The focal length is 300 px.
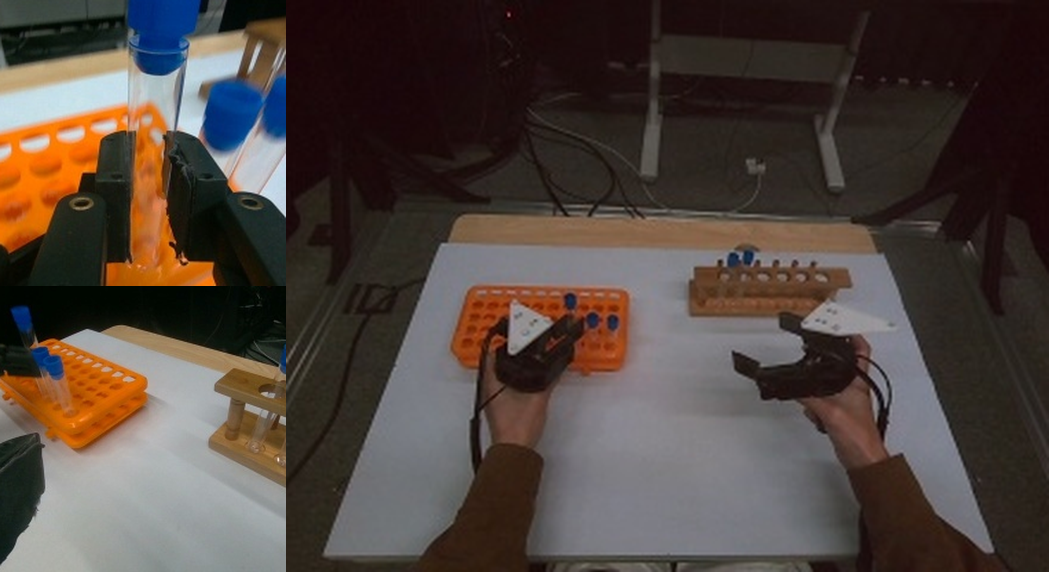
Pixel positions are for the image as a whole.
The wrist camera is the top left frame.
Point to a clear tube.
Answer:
[152, 120]

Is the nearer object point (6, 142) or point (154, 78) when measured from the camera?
point (154, 78)

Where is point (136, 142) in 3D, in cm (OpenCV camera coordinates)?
(-0.2, 0.0, 7.4)

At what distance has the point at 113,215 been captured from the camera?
0.080 m

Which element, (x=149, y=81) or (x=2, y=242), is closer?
(x=149, y=81)

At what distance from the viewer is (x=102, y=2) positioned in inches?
65.20

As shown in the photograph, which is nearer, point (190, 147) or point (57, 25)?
point (190, 147)

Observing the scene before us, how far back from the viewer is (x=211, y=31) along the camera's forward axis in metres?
2.413

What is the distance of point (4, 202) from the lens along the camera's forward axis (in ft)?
0.453

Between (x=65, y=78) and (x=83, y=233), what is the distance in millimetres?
338

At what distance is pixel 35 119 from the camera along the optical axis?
0.888 feet

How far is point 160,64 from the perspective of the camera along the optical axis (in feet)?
0.197

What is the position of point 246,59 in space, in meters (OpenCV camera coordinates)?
(0.105, -0.085, 0.314)

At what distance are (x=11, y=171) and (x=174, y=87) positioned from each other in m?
0.121

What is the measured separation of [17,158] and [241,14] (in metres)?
1.455

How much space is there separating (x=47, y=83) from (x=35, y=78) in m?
0.019

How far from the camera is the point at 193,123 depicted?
11.36 inches

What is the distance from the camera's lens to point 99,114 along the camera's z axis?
0.200 m
